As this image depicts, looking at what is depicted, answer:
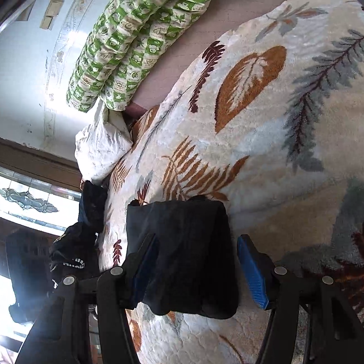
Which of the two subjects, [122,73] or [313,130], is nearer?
[313,130]

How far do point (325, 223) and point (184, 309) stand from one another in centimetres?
14.5

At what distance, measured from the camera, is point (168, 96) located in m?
0.476

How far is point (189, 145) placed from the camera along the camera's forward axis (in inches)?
10.81

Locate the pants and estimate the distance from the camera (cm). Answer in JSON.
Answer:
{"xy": [186, 252], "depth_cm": 15.6}

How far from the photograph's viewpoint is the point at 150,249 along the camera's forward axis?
100 mm

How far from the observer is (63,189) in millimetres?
1123

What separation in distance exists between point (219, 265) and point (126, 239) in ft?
0.963

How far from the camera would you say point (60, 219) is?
3.419 ft

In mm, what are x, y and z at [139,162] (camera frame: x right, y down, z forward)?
(-115, -52, 456)

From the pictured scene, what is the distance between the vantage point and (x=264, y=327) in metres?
0.093

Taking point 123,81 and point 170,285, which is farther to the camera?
point 123,81

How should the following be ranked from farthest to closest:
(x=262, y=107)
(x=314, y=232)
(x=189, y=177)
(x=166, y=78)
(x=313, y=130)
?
1. (x=166, y=78)
2. (x=189, y=177)
3. (x=262, y=107)
4. (x=313, y=130)
5. (x=314, y=232)

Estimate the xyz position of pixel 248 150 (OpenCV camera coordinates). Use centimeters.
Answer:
(7.2, -3.5, 17.6)

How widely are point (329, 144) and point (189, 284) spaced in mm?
176

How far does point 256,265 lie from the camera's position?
0.078 m

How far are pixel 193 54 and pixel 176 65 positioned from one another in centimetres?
5.8

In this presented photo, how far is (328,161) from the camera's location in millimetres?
100
